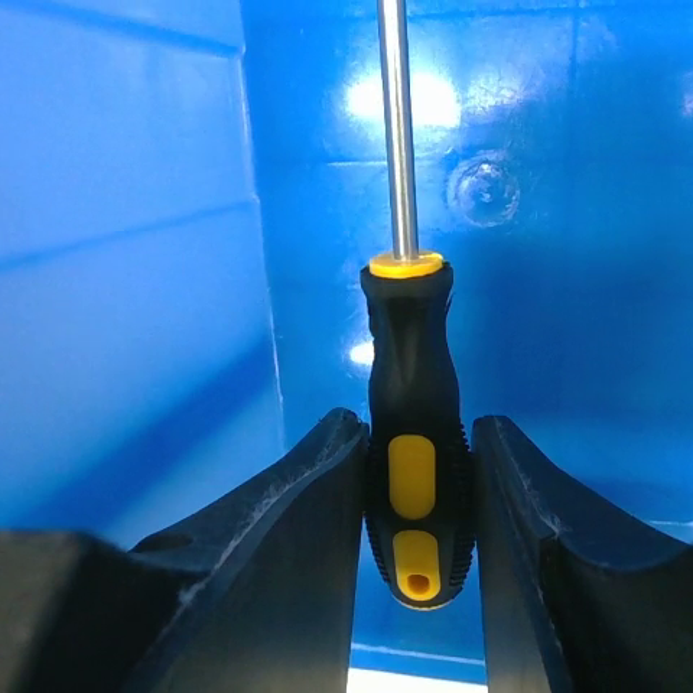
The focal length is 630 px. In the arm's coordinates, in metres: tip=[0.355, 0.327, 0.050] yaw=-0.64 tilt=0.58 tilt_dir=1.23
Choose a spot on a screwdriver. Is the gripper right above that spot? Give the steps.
Screwdriver: at (416, 498)
Spot straight below the gripper: (418, 422)
Gap right in the image ≈ 0.006 m
Gap up in the image ≈ -0.004 m
Image right, in the arm's axes = (cos(yaw), sin(yaw)) = (cos(-0.64), sin(-0.64)) = (0.802, -0.597)
Image up, in the arm's axes = (-sin(yaw), cos(yaw)) = (0.597, 0.802)
Move = gap right × image right + gap up × image up = 0.006 × (0.802, -0.597) + (-0.004) × (0.597, 0.802) = (0.002, -0.007) m
New position = tip + move = (0.355, 0.327) + (0.002, -0.007) = (0.357, 0.320) m
Length of the move = √(0.002² + (-0.007)²) = 0.007 m
Lined up (within 0.02 m)? 0.007 < 0.02, so yes
